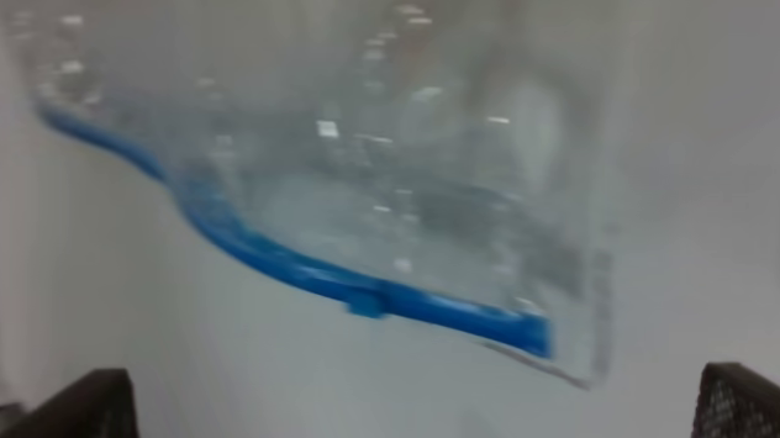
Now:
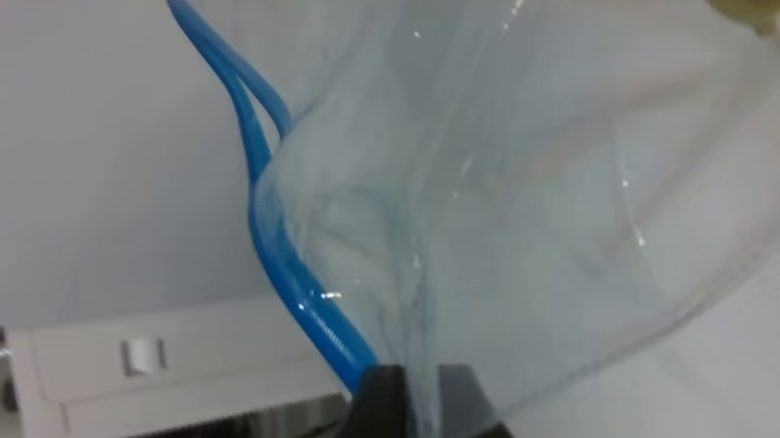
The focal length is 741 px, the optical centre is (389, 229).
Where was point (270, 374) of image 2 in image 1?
out of view
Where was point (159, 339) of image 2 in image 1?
out of view
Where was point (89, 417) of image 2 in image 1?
out of view
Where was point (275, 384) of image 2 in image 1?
out of view
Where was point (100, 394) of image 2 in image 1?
out of view
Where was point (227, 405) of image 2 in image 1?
out of view
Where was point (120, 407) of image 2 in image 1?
out of view
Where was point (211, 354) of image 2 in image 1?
out of view
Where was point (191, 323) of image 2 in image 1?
out of view
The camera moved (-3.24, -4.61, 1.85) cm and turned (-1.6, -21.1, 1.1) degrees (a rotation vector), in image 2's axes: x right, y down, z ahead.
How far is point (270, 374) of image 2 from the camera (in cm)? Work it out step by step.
Match in image 1: out of view, so can't triangulate
Depth by eye: about 159.2 cm
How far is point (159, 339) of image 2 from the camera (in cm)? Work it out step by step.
Match in image 1: out of view, so can't triangulate
Depth by eye: about 144.3 cm
